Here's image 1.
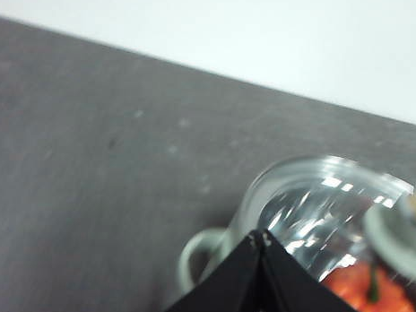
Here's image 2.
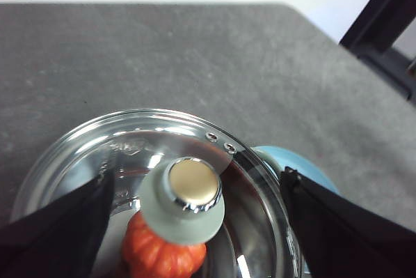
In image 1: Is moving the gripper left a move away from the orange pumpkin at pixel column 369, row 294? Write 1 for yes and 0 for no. 1
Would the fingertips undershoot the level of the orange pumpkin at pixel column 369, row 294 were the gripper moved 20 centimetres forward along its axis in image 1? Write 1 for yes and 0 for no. 0
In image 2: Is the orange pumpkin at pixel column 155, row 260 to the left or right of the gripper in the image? left
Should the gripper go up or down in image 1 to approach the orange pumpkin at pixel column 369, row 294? down
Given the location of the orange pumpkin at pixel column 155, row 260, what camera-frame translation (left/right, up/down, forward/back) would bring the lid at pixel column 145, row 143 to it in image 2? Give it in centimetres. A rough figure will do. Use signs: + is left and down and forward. -2, +9, -9
